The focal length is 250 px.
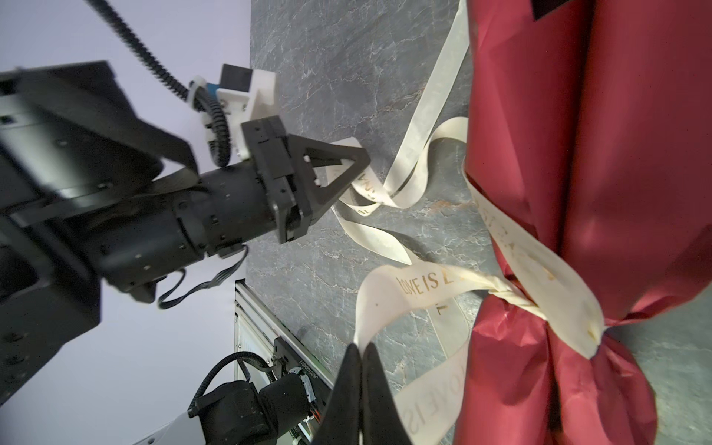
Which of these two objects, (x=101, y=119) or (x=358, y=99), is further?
(x=358, y=99)

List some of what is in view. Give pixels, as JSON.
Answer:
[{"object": "cream printed ribbon", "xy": [424, 283]}]

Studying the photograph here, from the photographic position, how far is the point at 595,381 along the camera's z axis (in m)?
0.11

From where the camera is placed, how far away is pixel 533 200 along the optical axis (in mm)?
112

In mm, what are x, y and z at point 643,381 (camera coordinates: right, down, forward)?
(128, 71, 113)

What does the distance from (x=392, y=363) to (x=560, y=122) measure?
254mm

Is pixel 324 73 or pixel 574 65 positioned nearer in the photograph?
pixel 574 65

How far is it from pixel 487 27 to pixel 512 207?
0.08 metres

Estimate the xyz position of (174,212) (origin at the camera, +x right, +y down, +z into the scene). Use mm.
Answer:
(-119, -1, 160)

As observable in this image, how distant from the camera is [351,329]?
31.3cm

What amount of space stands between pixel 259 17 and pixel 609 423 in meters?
0.62

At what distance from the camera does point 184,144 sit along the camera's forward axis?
0.477ft

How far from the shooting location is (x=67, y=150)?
0.376 feet

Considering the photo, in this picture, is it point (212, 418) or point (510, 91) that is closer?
point (510, 91)

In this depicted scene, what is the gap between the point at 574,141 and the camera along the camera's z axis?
0.10 m

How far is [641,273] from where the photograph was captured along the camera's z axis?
9.6 centimetres

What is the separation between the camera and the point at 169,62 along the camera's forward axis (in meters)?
0.46

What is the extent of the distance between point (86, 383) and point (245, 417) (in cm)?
42.2
